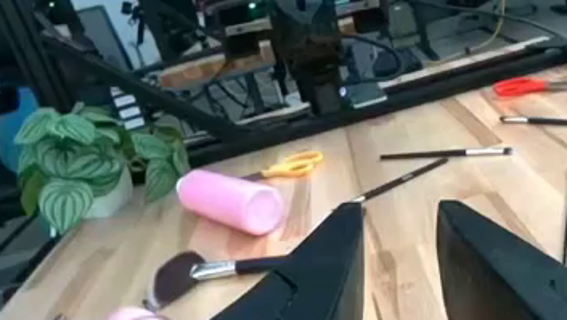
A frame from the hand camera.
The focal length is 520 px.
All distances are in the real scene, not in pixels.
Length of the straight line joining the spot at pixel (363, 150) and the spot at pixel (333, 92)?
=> 12.2 cm.
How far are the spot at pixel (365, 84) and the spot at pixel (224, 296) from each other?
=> 47.5 cm.
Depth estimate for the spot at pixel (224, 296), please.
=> 45.3 cm.
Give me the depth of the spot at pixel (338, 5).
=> 56.0 cm.
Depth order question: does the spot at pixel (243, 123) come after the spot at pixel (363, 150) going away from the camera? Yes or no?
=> Yes.
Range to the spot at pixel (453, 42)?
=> 467.0 cm.
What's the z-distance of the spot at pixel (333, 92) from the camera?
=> 74.1 cm.
